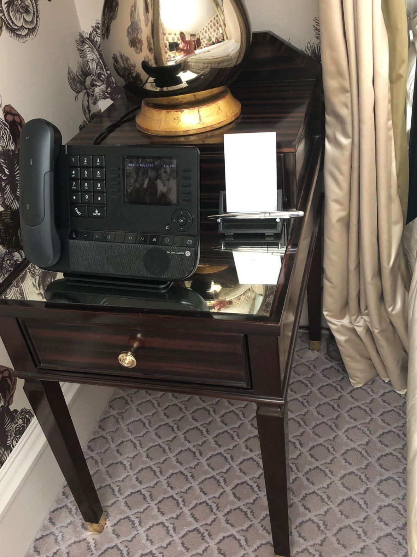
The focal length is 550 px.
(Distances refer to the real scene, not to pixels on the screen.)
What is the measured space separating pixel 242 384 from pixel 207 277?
0.18 meters

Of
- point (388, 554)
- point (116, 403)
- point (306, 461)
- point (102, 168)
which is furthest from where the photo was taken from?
point (116, 403)

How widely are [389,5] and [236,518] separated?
109 cm

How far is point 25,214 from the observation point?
2.77ft

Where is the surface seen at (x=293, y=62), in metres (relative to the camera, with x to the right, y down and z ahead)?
(0.18, -0.47, 1.19)

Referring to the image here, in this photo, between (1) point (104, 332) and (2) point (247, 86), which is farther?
(2) point (247, 86)

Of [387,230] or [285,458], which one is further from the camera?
[387,230]

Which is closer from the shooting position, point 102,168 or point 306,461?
point 102,168

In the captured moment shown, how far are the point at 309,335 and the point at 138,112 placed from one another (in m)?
0.81

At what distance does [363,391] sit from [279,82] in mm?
812

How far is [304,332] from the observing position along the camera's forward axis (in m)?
1.63

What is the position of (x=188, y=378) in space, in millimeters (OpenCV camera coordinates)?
(-32, 159, 871)

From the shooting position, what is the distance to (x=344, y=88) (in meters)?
1.07

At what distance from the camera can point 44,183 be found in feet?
2.72

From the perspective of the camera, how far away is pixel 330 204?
3.96 feet

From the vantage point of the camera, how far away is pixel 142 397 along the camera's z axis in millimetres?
1543

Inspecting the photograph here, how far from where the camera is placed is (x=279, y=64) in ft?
3.94

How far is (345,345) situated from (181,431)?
0.48 metres

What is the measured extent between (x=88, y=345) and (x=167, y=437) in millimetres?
616

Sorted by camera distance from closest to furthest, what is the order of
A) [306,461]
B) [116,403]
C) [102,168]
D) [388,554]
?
[102,168], [388,554], [306,461], [116,403]

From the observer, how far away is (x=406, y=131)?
1142mm

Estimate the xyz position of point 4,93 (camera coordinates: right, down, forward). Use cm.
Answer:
(-41, -37, 109)

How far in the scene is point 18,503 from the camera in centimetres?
117
